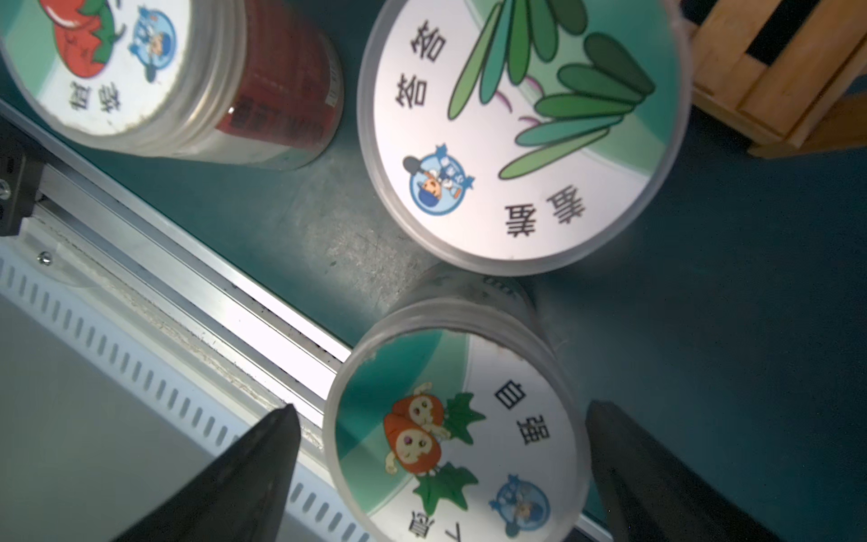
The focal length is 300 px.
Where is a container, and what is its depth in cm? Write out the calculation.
Location: (455, 433)
Endpoints: (326, 403), (575, 403)
Size in the image = 575 - 326 = 249 px
True size ≈ 7.2 cm
Distance from the camera = focal length · true size / size in the image = 300 · 7.2 / 249 = 8.7 cm
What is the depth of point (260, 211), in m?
0.189
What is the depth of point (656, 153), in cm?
7.7
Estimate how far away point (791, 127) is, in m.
0.128
